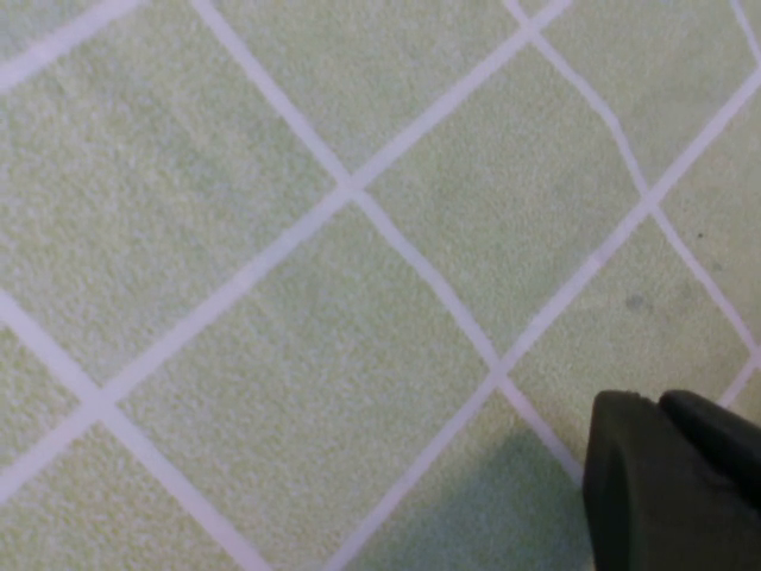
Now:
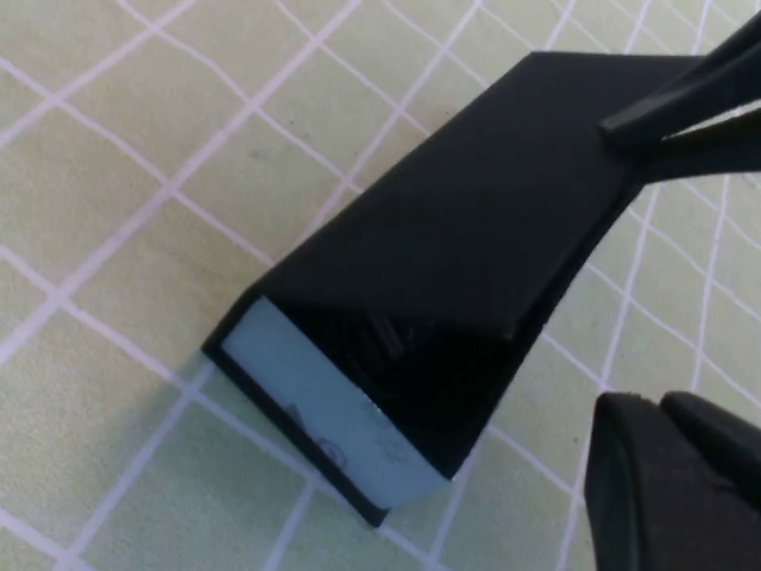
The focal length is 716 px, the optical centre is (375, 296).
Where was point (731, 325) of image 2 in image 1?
out of view
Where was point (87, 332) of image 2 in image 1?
out of view
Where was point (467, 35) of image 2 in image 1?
out of view
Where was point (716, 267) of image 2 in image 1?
out of view
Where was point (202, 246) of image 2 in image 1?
[525, 493]
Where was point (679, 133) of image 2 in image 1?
moved
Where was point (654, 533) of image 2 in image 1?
on the gripper
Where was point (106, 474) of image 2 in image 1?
out of view
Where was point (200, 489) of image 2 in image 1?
out of view
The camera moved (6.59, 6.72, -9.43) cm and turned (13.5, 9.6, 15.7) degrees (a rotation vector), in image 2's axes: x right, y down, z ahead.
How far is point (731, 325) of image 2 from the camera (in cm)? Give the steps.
In image 1: out of view, so can't triangulate
Estimated depth ≈ 32.3 cm
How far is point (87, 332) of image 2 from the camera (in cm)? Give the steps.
In image 1: out of view, so can't triangulate
Estimated depth ≈ 17.7 cm
